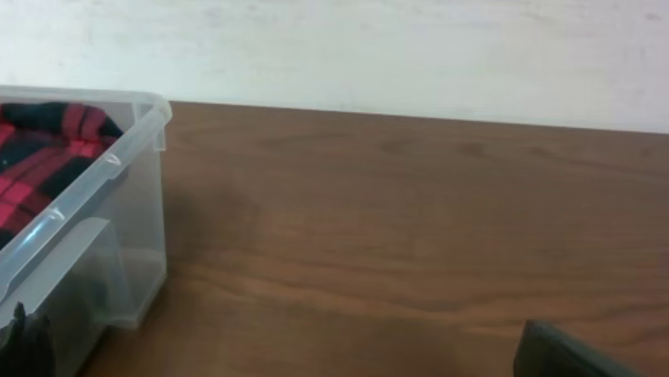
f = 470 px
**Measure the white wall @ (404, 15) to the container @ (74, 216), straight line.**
46.4 cm.

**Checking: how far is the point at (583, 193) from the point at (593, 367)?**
43.7 cm.

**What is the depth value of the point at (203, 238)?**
38.9 cm.

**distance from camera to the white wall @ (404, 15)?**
55.5 cm.

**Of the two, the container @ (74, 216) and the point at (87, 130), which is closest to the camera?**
The container @ (74, 216).

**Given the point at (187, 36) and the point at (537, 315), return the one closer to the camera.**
The point at (537, 315).

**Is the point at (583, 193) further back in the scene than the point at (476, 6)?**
Nope.

